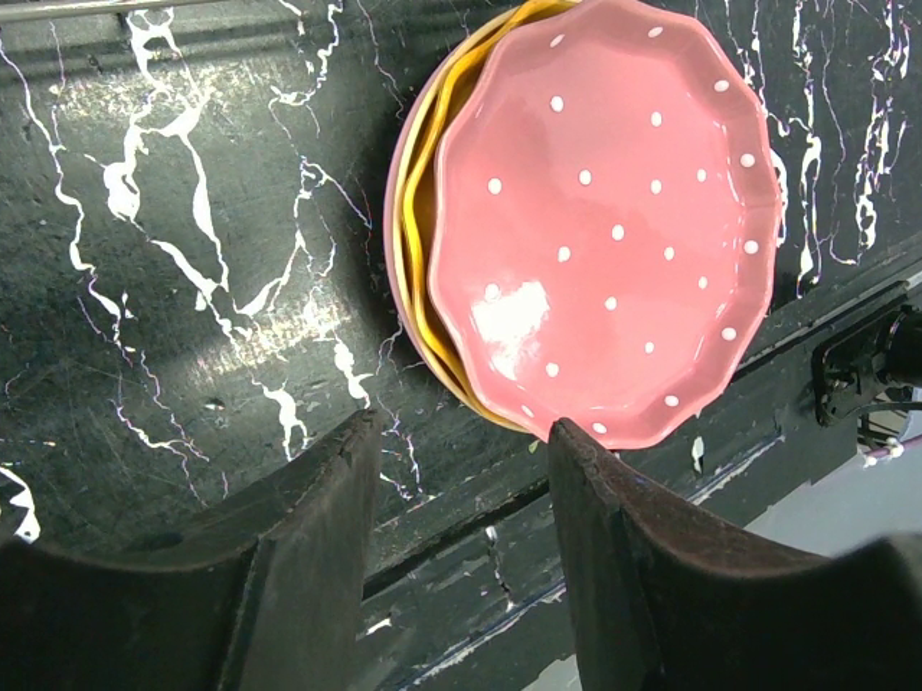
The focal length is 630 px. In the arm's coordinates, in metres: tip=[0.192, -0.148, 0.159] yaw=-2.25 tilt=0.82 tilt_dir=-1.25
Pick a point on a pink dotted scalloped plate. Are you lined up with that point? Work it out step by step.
Pink dotted scalloped plate: pixel (607, 190)
Where the gripper would land if lowered vertically: (294, 330)
Error right in the image ≈ 0.130 m
Error up in the image ≈ 0.061 m
Image right, in the arm's axes = (cos(yaw), sin(yaw)) = (cos(-2.25), sin(-2.25)) = (-0.628, -0.778)
Image up, in the arm's axes = (-sin(yaw), cos(yaw)) = (0.778, -0.628)
Move = error right × image right + error up × image up = 0.130 × (-0.628, -0.778) + 0.061 × (0.778, -0.628) = (-0.034, -0.139) m
Target = tip + move = (0.192, -0.148) + (-0.034, -0.139) = (0.158, -0.287) m
Length of the move = √((-0.034)² + (-0.139)²) = 0.143 m
Lined up (within 0.02 m)? 0.143 ≥ 0.02, so no
